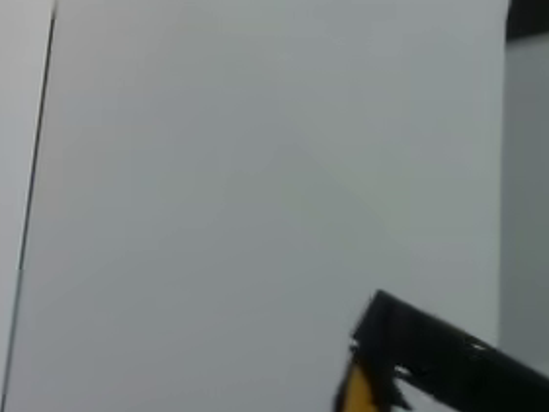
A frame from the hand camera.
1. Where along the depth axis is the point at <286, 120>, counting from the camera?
40.3 inches.
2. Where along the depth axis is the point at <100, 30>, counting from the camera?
42.9 inches.
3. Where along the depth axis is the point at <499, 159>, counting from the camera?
39.0 inches.
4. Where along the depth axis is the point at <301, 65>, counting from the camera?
41.0 inches.
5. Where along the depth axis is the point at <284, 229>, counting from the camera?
39.0 inches.
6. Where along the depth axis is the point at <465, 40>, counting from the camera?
40.4 inches.
